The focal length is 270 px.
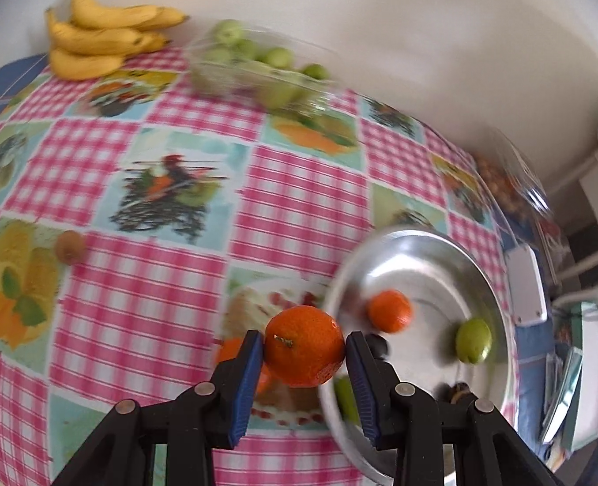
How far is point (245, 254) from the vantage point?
204 millimetres

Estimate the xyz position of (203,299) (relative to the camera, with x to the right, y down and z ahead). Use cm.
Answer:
(-6.7, 3.9, 17.9)

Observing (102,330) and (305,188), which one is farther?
(305,188)

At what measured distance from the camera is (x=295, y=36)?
0.31m

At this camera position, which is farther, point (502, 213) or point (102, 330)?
point (502, 213)

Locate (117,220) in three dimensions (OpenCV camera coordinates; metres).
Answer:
(-0.145, -0.021, 0.181)

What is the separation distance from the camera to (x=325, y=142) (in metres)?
0.29

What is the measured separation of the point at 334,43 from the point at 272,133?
0.20 m

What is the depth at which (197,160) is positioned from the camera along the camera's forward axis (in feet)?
0.75

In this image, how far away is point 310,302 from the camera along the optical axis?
204 millimetres

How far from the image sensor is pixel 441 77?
337mm

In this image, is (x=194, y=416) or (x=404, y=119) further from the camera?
(x=404, y=119)

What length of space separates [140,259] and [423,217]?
0.29 m

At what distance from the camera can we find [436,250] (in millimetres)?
245

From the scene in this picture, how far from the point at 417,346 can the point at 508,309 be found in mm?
200

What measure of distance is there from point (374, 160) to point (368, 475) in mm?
309

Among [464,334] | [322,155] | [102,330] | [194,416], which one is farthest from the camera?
[322,155]

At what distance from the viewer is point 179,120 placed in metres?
0.24

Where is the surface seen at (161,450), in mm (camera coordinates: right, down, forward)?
(-91, 132, 121)

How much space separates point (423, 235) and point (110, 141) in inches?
12.45

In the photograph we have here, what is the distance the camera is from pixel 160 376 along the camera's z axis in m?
0.15

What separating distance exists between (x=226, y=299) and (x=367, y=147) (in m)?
0.24

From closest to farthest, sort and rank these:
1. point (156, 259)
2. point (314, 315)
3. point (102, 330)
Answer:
point (314, 315), point (102, 330), point (156, 259)
